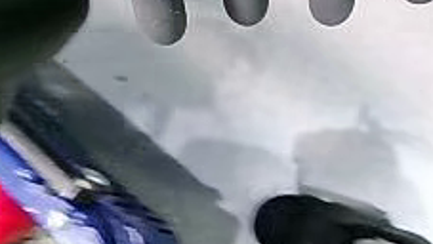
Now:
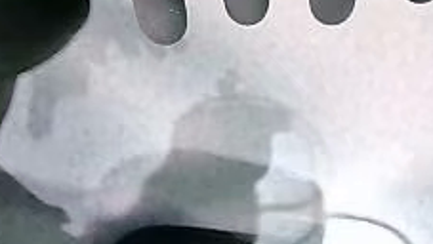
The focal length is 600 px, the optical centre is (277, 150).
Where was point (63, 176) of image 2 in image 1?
[219, 163]
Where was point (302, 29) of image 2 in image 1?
[410, 42]
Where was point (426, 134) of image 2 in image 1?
out of view
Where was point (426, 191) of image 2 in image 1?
out of view
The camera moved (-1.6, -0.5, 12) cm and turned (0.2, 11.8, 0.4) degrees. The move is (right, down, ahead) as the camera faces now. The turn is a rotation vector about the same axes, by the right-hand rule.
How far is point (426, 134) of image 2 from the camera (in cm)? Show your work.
Same point in image 1: out of view, so can't triangulate
Depth ≈ 55.3 cm
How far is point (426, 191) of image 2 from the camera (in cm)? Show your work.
Same point in image 1: out of view, so can't triangulate
Depth ≈ 55.1 cm
